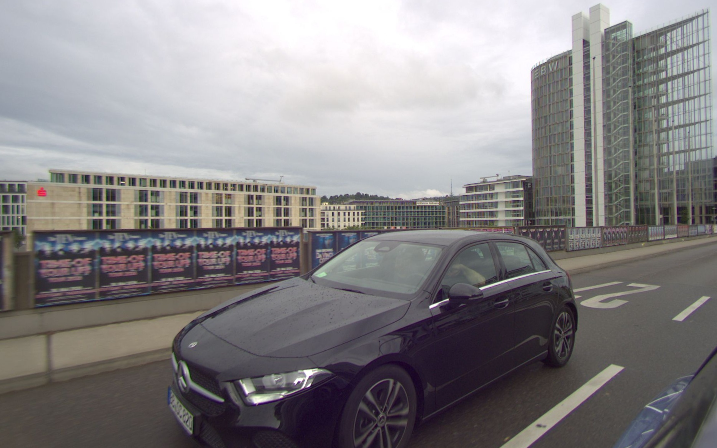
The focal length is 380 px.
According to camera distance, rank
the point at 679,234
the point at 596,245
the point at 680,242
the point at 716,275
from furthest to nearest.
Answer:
the point at 679,234 > the point at 680,242 > the point at 596,245 > the point at 716,275

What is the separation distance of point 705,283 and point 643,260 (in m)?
6.14

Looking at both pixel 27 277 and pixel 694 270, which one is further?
pixel 694 270

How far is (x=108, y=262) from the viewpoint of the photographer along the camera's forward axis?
500 cm

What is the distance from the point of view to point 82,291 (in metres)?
4.79

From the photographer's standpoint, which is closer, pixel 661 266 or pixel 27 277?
pixel 27 277

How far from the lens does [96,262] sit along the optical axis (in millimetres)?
4905

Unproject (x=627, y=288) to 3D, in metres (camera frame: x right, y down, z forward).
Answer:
(6.16, 1.41, 8.90)

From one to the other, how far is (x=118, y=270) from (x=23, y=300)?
1.01 metres

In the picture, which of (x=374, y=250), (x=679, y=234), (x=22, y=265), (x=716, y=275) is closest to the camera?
(x=374, y=250)

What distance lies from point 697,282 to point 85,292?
1289 centimetres

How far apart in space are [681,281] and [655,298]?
3228 millimetres

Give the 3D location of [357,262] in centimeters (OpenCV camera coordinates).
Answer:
(-1, 39, 404)

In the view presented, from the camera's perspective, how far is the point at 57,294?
460 cm

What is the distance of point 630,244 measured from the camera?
2001 centimetres

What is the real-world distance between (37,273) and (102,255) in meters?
0.68

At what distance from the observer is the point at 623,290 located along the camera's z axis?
8512 millimetres

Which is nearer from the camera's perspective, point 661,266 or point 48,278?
point 48,278

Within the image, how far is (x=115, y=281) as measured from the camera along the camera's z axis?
5.04 metres

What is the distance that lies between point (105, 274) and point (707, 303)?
33.0ft

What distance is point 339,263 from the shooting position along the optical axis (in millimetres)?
3983

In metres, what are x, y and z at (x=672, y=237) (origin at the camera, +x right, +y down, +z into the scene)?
(21.17, 0.86, 26.22)

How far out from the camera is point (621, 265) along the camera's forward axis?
44.8 feet
